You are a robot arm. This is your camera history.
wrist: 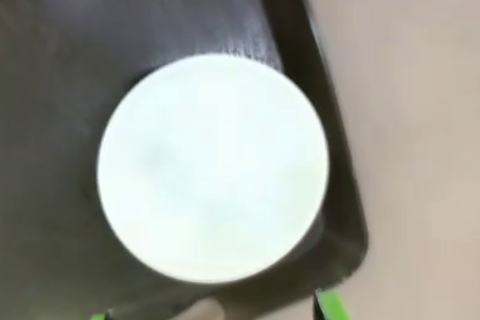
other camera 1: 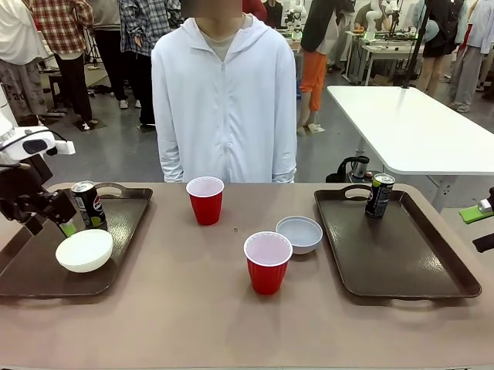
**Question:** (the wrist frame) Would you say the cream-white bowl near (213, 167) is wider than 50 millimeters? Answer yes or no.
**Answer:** yes

